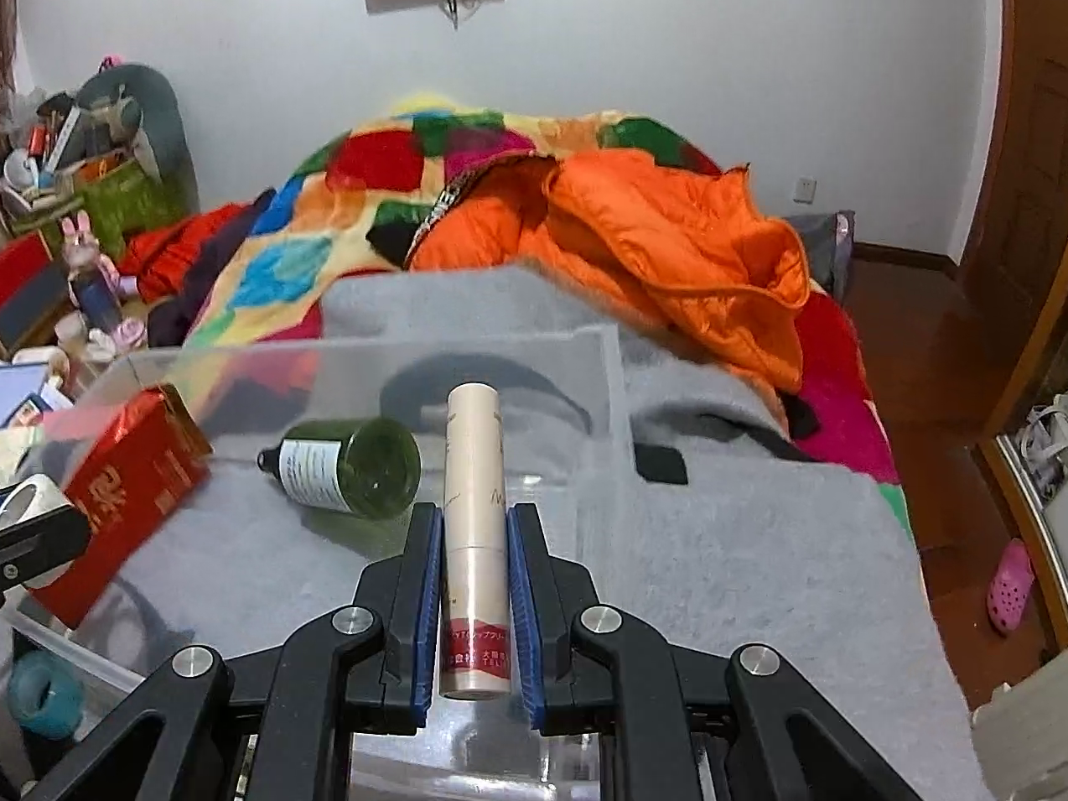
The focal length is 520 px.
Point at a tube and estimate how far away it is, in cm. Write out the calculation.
Location: (474, 508)
Opposite edges: (444, 541), (506, 541)
Apparent size = 506 − 444 = 62 px
Actual size ≈ 1.4 cm
Depth = focal length × actual size ÷ apparent size = 520 × 1.4 ÷ 62 = 11.7 cm
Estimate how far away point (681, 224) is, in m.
0.42
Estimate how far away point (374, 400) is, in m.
0.23
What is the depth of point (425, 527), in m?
0.11
